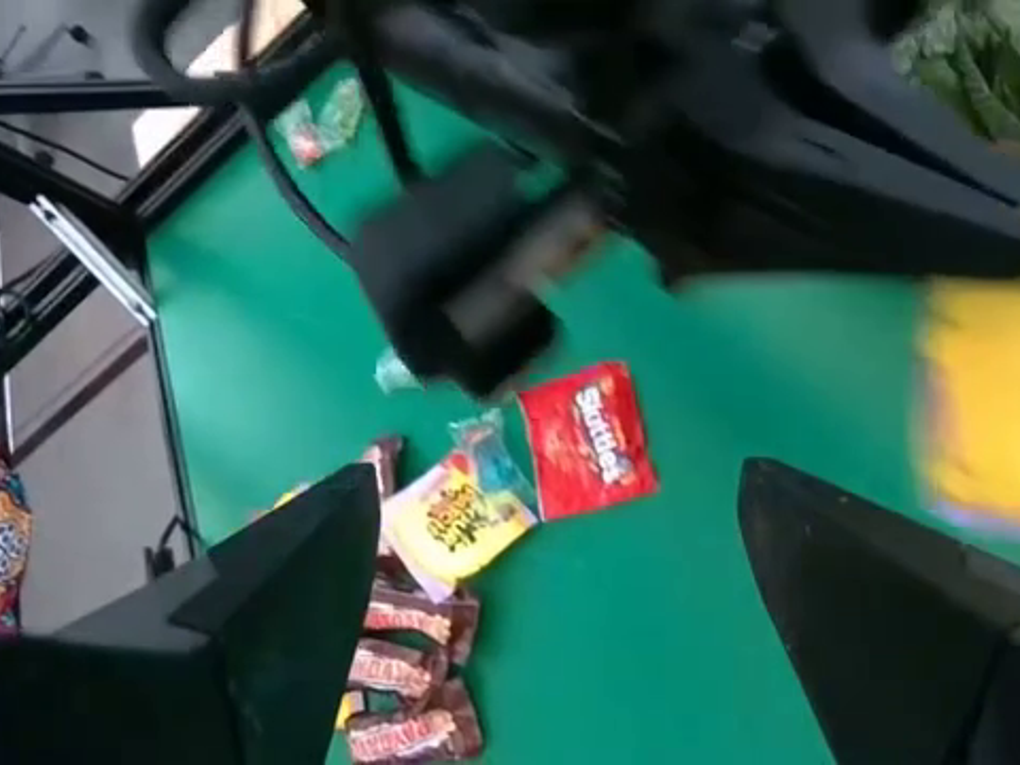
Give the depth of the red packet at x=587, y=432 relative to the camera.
0.416 m
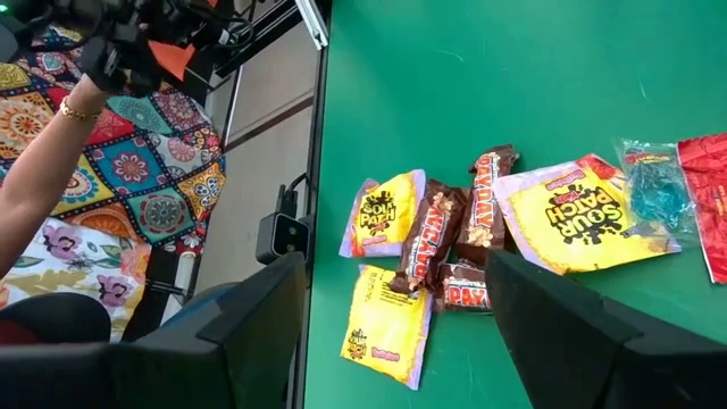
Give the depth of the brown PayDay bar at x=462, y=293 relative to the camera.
0.242 m
